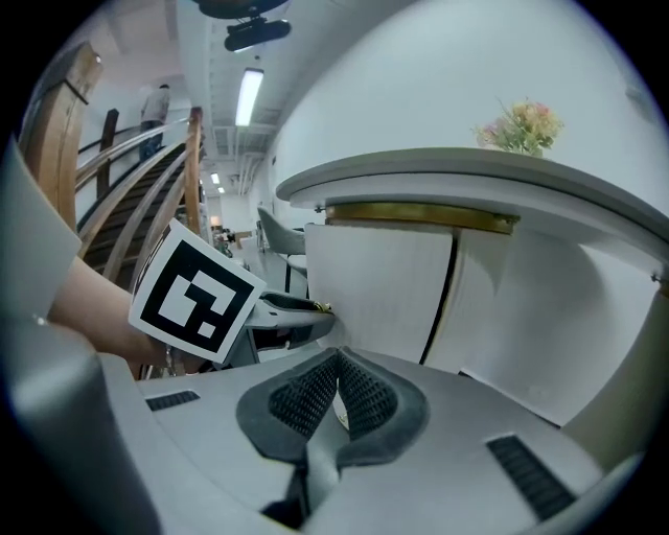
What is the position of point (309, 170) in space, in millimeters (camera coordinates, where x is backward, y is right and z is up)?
(-143, -27, 96)

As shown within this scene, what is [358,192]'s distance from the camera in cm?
14.2

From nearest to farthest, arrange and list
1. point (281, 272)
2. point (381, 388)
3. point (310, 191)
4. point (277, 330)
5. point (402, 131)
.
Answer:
1. point (381, 388)
2. point (277, 330)
3. point (310, 191)
4. point (402, 131)
5. point (281, 272)

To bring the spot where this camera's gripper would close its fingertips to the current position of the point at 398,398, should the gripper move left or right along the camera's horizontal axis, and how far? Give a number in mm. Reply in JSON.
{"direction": "right", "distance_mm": 31}

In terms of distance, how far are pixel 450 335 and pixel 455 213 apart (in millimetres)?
186

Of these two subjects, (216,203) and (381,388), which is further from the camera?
(216,203)

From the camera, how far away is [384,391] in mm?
61

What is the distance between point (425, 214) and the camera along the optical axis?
0.525 ft

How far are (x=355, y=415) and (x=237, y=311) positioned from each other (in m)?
0.10

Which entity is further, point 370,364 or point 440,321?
point 440,321

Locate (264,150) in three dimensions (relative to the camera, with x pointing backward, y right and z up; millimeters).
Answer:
(-2958, -1644, 2660)

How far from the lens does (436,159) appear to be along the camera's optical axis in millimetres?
82

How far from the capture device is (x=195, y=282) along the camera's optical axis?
3.00 inches

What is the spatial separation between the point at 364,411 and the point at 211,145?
4.43 meters

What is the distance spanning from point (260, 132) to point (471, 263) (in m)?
3.61

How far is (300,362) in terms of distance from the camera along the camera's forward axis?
7.9cm

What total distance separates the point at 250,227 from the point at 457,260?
15.824 ft

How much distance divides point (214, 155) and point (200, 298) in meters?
4.76

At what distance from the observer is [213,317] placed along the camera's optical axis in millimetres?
85

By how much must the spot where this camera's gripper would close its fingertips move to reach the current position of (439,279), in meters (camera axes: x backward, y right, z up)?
(-0.052, 0.120, 0.040)

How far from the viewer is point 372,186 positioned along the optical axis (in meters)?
0.13

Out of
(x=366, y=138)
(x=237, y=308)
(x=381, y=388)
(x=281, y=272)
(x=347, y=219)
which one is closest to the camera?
(x=381, y=388)

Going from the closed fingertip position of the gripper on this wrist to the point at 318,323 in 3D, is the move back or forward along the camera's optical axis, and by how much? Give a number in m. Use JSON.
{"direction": "forward", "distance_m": 0.065}

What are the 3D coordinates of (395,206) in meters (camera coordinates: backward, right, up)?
(-0.173, 0.068, 0.072)

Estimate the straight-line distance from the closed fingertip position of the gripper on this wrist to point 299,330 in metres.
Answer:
0.05

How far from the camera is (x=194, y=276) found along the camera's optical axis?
0.08m

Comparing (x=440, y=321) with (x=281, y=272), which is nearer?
(x=440, y=321)
